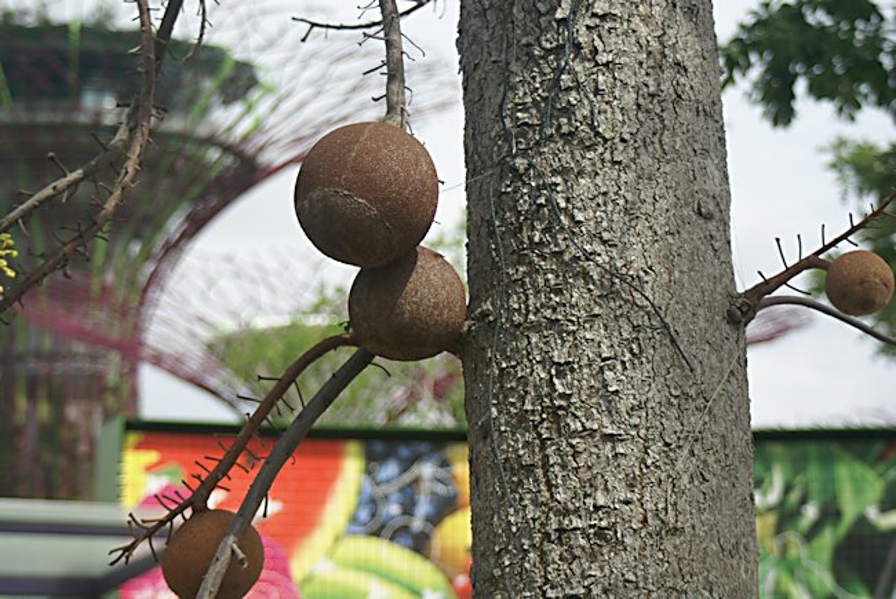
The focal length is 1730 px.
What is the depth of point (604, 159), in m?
2.114
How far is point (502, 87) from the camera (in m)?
2.193
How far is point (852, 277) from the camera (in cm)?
240.2
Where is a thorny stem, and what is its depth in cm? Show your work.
Pixel: (237, 441)
Endpoints: (113, 562), (342, 333)
Apparent span = sqrt((342 - 113)^2 + (562 - 333)^2) = 324 px
Actual span ≈ 41.2 cm
Depth = focal length * actual span / apparent span = 1730 * 41.2 / 324 = 220.0 cm
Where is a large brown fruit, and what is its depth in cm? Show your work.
Pixel: (367, 193)
Endpoints: (323, 251), (410, 135)
Apparent span = sqrt((410 - 323)^2 + (251 - 135)^2) = 145 px
Actual span ≈ 17.0 cm
Depth = focal length * actual span / apparent span = 1730 * 17.0 / 145 = 202.8 cm
